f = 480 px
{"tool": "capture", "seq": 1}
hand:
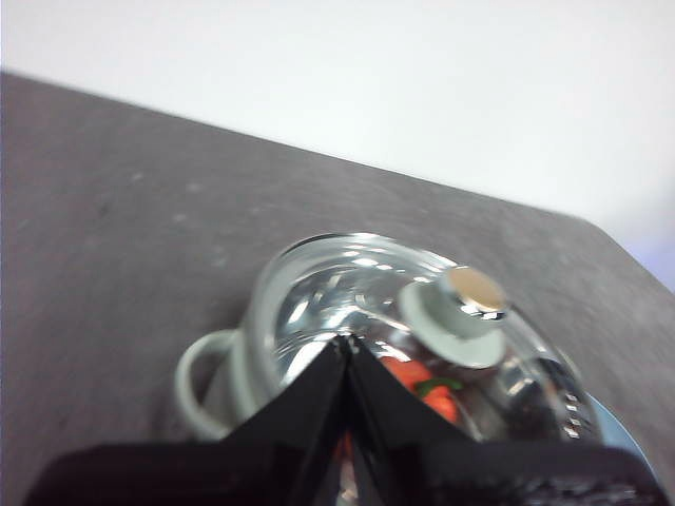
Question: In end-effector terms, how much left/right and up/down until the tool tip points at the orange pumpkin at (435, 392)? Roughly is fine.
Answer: 6 cm to the right, 13 cm down

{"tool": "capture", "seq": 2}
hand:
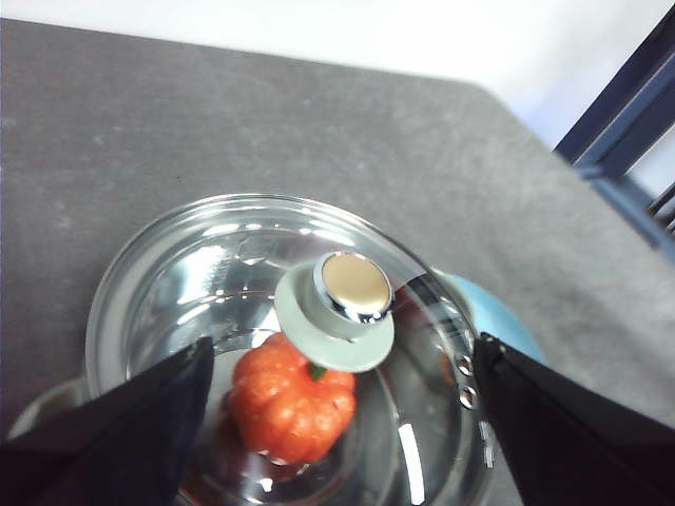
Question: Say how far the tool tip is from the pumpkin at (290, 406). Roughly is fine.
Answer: 17 cm

